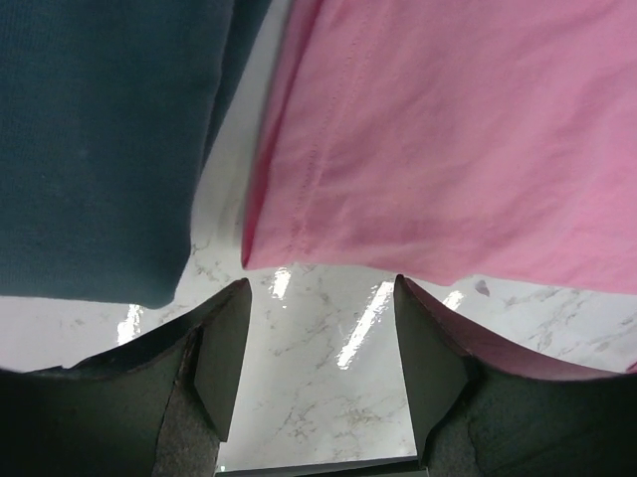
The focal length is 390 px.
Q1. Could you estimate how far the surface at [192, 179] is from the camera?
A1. 4.6 inches

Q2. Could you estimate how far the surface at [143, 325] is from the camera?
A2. 7.3 inches

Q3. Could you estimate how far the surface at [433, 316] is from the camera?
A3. 4.1 inches

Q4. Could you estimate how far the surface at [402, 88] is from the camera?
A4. 5.5 inches

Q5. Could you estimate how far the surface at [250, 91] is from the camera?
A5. 5.1 inches

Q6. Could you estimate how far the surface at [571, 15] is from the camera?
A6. 5.4 inches

